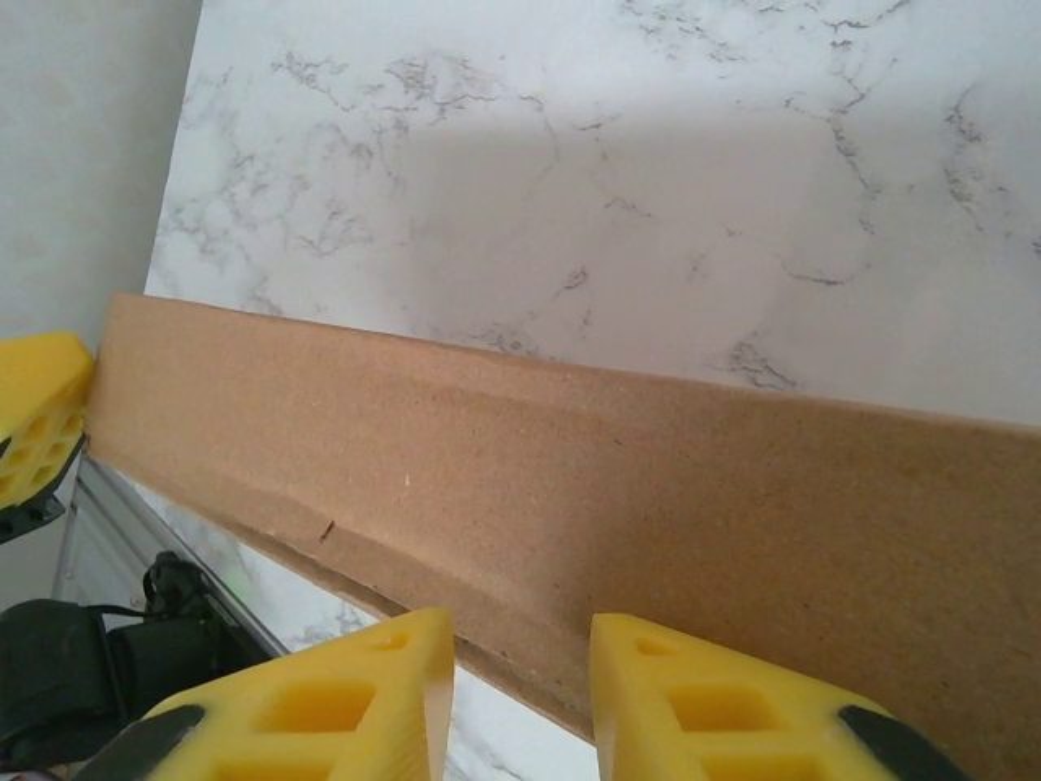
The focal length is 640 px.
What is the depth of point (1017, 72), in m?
0.199
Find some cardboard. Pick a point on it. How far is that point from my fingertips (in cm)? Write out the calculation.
Where the fingertips would meet: pixel (524, 643), depth: about 9.3 cm
Cardboard: pixel (854, 545), depth: about 7.7 cm
Forward = object depth - fingertip depth = 7.7 - 9.3 = -1.6 cm
Right of the fingertips: about 4.0 cm
Down from the fingertips: about -1.8 cm
Total distance = sqrt(forward^2 + right^2 + down^2) = sqrt((-1.6)^2 + 4.0^2 + (-1.8)^2) = 4.7 cm
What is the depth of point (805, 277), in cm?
23.3
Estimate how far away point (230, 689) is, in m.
0.067
